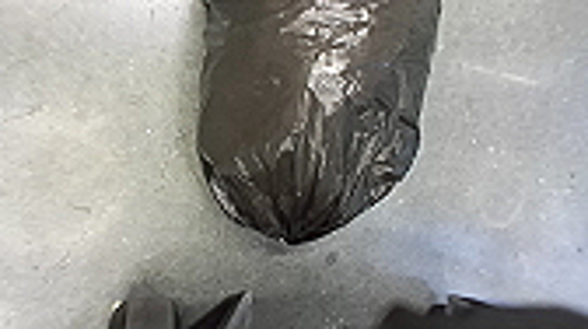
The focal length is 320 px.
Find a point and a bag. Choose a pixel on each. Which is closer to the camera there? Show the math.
Point: at (292, 229), depth ~ 36.0 cm
Bag: at (316, 124), depth ~ 27.6 cm
Comparison: 27.6 < 36.0
Answer: bag
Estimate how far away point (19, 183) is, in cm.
37.1
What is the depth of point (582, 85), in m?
0.862
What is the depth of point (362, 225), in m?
0.577
